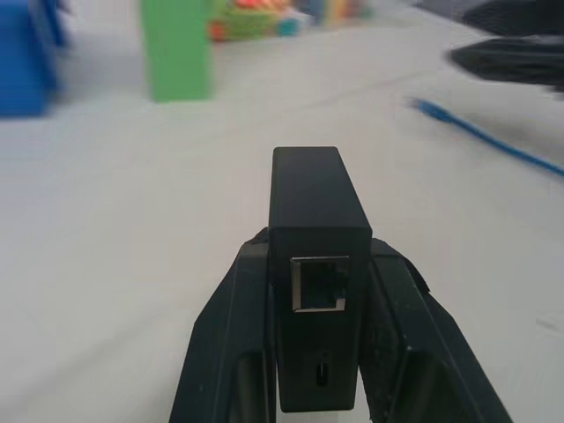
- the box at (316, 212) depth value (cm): 7.1
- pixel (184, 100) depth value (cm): 30.4
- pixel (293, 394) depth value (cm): 8.0
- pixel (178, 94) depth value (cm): 29.7
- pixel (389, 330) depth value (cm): 6.3
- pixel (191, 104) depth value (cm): 30.2
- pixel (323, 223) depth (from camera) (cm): 6.8
